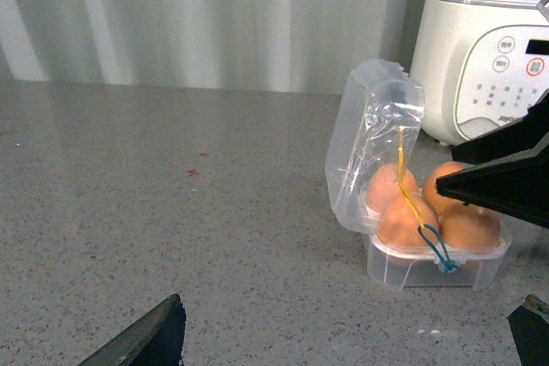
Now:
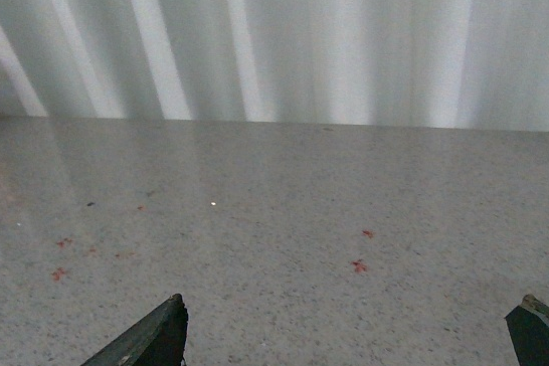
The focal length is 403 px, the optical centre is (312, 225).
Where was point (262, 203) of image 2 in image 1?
[116, 142]
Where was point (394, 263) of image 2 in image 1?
[220, 174]
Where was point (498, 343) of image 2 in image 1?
[281, 209]
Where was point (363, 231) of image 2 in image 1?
[200, 157]
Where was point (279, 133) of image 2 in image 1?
[137, 95]
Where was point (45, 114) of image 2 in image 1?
out of view
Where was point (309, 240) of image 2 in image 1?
[154, 164]
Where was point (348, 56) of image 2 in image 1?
[196, 27]
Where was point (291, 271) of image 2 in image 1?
[136, 182]
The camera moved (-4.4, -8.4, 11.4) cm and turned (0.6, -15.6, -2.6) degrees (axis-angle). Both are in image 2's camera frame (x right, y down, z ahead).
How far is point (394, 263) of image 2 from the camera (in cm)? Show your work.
Match in image 1: (220, 174)
Lens distortion: small
Without the rotation = (220, 174) rotated by (-0.6, 15.6, 2.6) degrees = (334, 178)
Shift in y = 178 - 263 = -85 px
Pixels from centre = 178 - 225 = -47 px
Depth = (focal length × move down - pixels from centre × move ahead) / shift = (403 × (-8.4) - (-47) × 11.4) / (-85) = (-3385.2 - (-535.8)) / (-85) = -2849.4 / (-85) = 33.5 cm
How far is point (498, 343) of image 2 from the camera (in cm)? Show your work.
Match in image 1: (281, 209)
Lens distortion: small
Without the rotation = (281, 209) rotated by (-0.6, 15.6, 2.6) degrees = (392, 214)
Shift in y = 214 - 343 = -129 px
Pixels from centre = 214 - 225 = -11 px
Depth = (focal length × move down - pixels from centre × move ahead) / shift = (403 × (-8.4) - (-11) × 11.4) / (-129) = (-3385.2 - (-125.4)) / (-129) = -3259.8 / (-129) = 25.3 cm
